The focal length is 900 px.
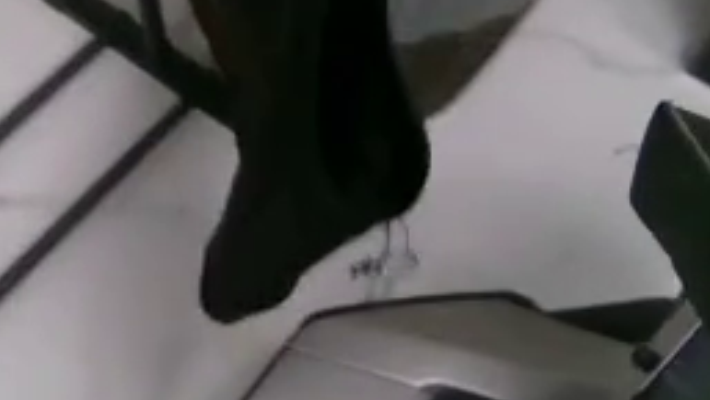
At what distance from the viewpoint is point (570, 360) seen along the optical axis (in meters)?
0.629

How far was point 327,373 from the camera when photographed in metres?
0.619

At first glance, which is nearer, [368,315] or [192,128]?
[368,315]

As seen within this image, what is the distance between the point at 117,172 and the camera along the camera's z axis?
3.139 ft

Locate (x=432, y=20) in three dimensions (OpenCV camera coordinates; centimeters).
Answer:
(6.8, -16.8, 85.0)

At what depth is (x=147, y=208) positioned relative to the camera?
94.4cm

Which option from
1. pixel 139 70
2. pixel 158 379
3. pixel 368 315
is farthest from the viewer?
pixel 139 70

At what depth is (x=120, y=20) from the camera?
1028 mm

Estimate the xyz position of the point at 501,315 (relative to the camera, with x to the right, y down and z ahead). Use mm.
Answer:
(99, 81, 657)

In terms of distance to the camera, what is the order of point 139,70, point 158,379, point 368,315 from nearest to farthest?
1. point 368,315
2. point 158,379
3. point 139,70

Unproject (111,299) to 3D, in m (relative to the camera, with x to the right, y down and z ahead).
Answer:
(-0.250, 0.102, 0.892)

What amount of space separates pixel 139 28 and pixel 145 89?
74mm

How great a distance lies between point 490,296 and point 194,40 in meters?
0.507

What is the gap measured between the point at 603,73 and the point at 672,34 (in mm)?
110

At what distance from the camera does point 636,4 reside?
1138 mm

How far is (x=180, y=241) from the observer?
93.1 cm

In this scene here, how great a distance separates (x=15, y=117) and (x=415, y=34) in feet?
1.519

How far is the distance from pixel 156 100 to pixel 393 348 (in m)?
0.507

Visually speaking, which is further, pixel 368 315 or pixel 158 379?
pixel 158 379

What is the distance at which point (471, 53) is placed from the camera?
3.057ft

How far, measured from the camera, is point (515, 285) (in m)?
0.946

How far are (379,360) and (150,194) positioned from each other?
1.383 feet

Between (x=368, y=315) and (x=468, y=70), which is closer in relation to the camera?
(x=368, y=315)
